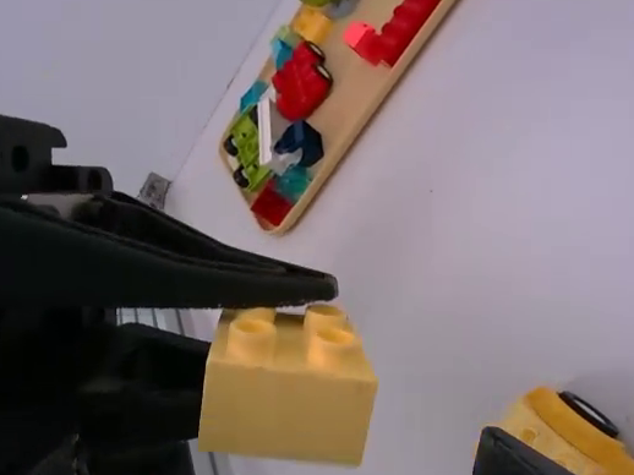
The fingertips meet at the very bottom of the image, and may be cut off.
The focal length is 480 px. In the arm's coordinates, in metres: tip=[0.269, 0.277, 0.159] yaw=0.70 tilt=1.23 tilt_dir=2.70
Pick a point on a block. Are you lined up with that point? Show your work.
Block: at (289, 404)
Going straight down, the gripper lands at: (281, 457)
Gap right in the image ≈ 0.008 m
Gap up in the image ≈ 0.008 m
Image right, in the arm's axes = (cos(yaw), sin(yaw)) = (cos(0.70), sin(0.70)) = (0.765, 0.644)
Image up, in the arm's axes = (-sin(yaw), cos(yaw)) = (-0.644, 0.765)
Move = gap right × image right + gap up × image up = 0.008 × (0.765, 0.644) + 0.008 × (-0.644, 0.765) = (0.001, 0.011) m
Goal = tip + move = (0.269, 0.277) + (0.001, 0.011) = (0.270, 0.288) m
Distance to move = √(0.001² + 0.011²) = 0.011 m
Lined up (within 0.02 m)? 0.011 < 0.02, so yes
